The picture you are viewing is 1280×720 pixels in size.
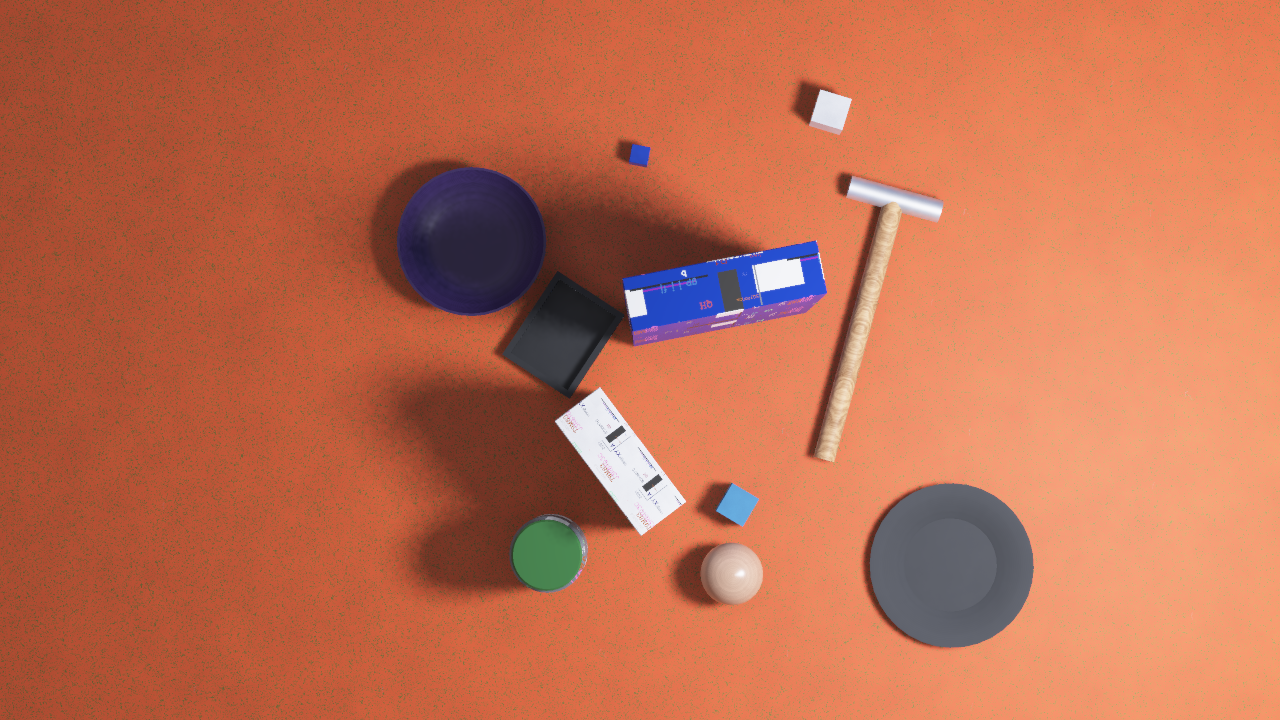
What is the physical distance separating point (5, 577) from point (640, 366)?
0.778 meters

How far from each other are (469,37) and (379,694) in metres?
0.774

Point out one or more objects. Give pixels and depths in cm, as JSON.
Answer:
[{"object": "jar", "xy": [548, 553], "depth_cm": 235.1}, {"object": "block", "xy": [830, 112], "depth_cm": 246.7}]

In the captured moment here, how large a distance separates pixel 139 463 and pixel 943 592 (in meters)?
0.947

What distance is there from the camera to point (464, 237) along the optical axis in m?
2.495

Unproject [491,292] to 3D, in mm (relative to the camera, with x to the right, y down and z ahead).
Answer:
(-173, -79, 2484)

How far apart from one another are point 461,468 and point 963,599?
1.975 feet

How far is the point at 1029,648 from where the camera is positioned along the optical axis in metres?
2.475

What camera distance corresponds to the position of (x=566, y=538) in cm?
235.2

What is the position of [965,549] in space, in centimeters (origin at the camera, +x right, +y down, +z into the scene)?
(37.7, 22.0, 247.7)

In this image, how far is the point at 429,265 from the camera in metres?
2.488

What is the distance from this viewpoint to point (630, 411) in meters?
2.489

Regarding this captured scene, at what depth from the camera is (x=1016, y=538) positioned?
246.9 centimetres

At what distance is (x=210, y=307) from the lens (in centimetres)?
249.6

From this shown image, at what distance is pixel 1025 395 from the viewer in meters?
2.489
